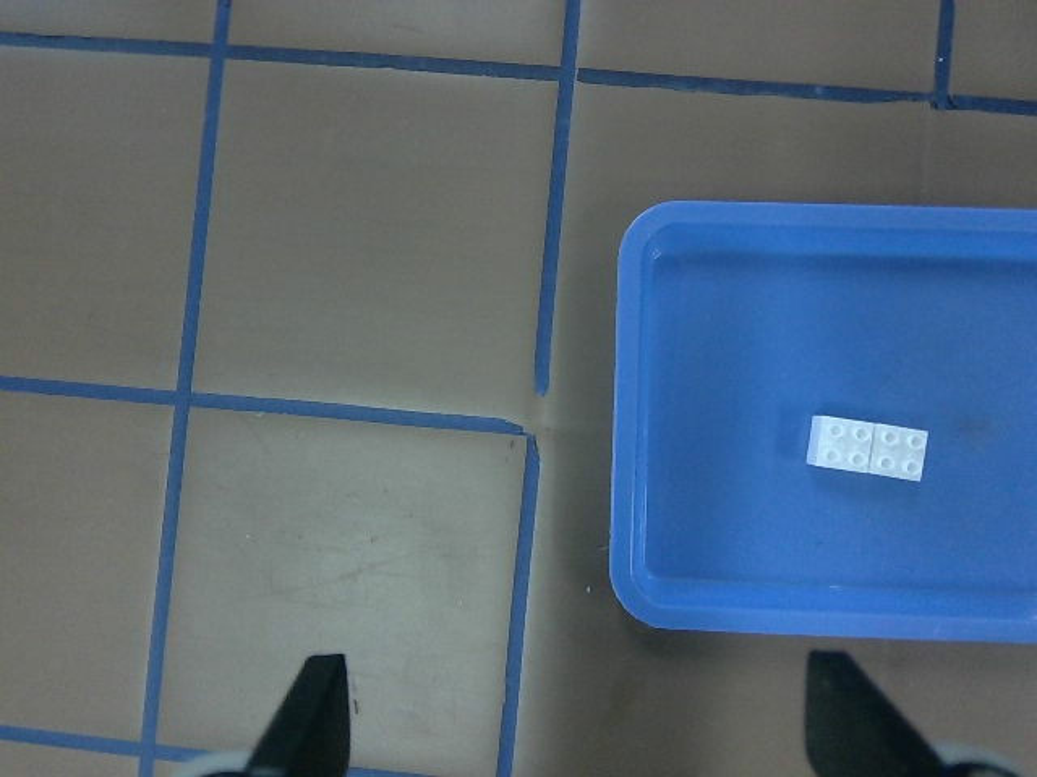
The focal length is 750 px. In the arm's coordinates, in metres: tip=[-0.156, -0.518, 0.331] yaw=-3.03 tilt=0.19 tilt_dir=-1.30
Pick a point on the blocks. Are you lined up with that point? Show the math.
Blocks: at (870, 450)
Going straight down, the gripper lands at: (562, 513)
Error right in the picture ≈ 0.194 m
Error up in the picture ≈ 0.039 m
Picture right, in the arm's axes = (cos(yaw), sin(yaw)) = (cos(-3.03), sin(-3.03)) = (-0.994, -0.111)
Picture up, in the arm's axes = (-sin(yaw), cos(yaw)) = (0.111, -0.994)
Move = error right × picture right + error up × picture up = 0.194 × (-0.994, -0.111) + 0.039 × (0.111, -0.994) = (-0.189, -0.060) m
New position = tip + move = (-0.156, -0.518) + (-0.189, -0.060) = (-0.345, -0.578) m
Length of the move = √((-0.189)² + (-0.060)²) = 0.198 m
Lined up (within 0.02 m)? 0.198 ≥ 0.02, so no
